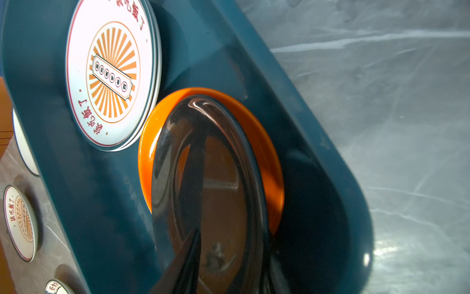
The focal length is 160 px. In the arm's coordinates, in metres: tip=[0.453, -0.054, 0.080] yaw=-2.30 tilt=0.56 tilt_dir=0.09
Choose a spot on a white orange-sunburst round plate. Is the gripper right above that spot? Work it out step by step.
White orange-sunburst round plate: pixel (113, 63)
Where the gripper would land: (259, 196)
Offset right in the image ≈ -0.177 m
Offset up in the image ≈ 0.129 m
Image right, in the arm's axes = (cos(yaw), sin(yaw)) = (cos(-2.30), sin(-2.30)) = (-0.666, -0.746)
Image up, in the arm's axes = (-sin(yaw), cos(yaw)) = (0.746, -0.666)
Move = offset right × image right + offset up × image up = -0.177 × (-0.666, -0.746) + 0.129 × (0.746, -0.666) = (0.214, 0.046) m
New position = tip + move = (0.453, -0.054) + (0.214, 0.046) = (0.667, -0.008) m
Length of the move = √(0.214² + 0.046²) = 0.219 m
Lined up (within 0.02 m)? 0.219 ≥ 0.02, so no
